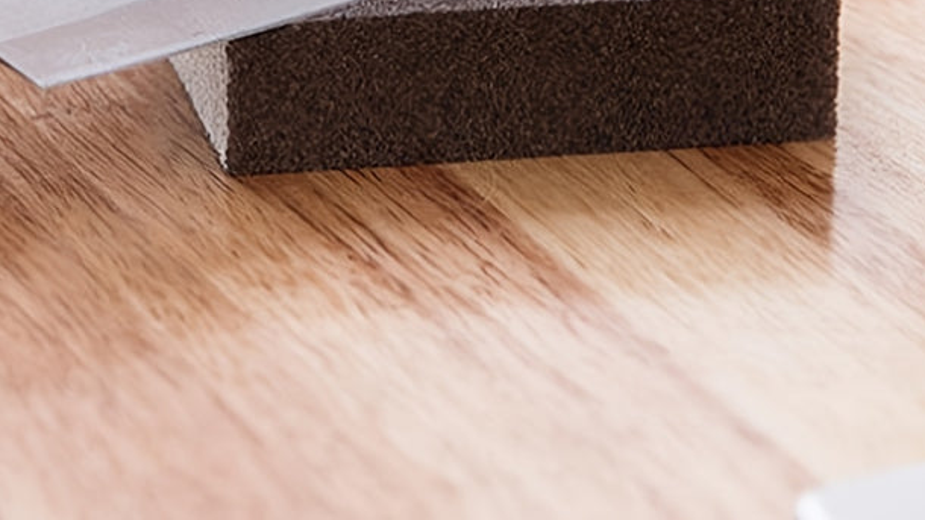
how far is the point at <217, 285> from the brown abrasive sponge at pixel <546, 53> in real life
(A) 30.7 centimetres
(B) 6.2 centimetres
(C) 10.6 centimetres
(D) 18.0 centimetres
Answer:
(B)
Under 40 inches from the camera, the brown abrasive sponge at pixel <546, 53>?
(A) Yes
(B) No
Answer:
(A)
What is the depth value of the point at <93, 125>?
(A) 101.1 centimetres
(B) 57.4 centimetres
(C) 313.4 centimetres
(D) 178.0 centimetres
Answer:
(B)
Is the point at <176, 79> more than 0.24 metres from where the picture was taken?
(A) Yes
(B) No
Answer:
(A)
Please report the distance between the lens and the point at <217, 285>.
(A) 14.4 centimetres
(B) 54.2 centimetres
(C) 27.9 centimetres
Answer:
(B)
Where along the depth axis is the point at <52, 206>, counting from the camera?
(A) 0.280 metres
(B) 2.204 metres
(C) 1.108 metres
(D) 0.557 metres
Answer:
(D)
